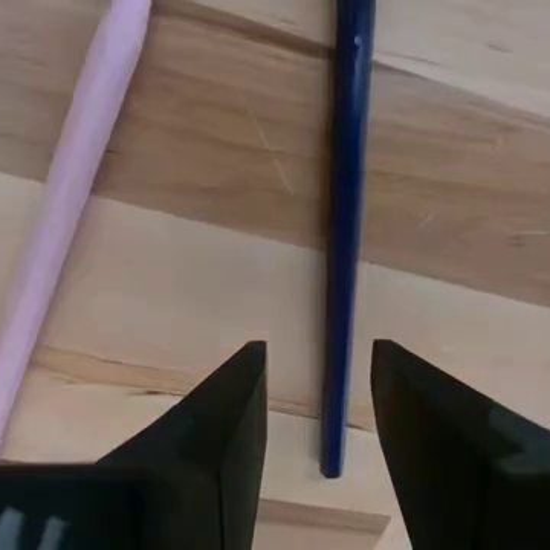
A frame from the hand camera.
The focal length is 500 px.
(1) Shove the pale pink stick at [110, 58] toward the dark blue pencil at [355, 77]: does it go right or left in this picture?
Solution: Right.
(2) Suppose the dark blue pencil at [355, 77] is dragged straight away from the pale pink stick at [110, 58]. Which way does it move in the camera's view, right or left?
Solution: Right.
